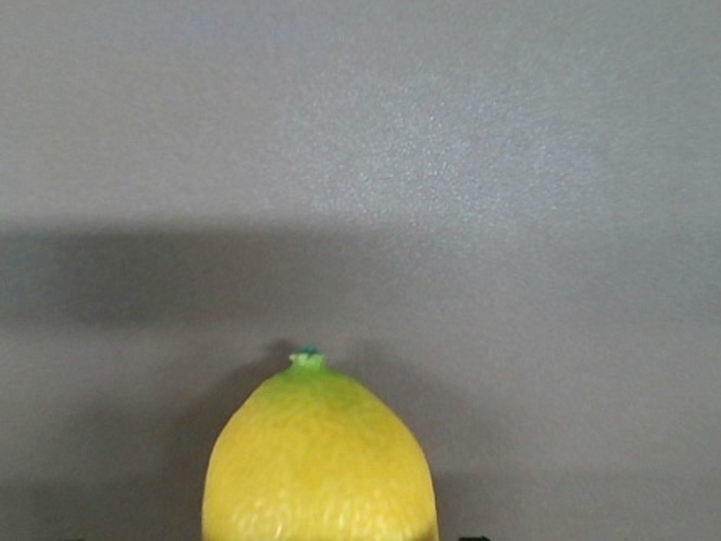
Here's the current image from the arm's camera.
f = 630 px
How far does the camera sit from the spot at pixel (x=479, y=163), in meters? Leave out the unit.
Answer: 0.173
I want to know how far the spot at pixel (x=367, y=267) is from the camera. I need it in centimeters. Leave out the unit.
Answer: 17.4
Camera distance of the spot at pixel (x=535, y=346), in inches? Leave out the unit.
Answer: 7.0
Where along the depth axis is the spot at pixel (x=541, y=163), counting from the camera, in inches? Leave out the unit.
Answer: 6.9
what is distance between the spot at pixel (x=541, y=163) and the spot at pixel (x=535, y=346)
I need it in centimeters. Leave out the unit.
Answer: 5.0
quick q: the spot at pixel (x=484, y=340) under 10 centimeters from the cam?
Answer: no
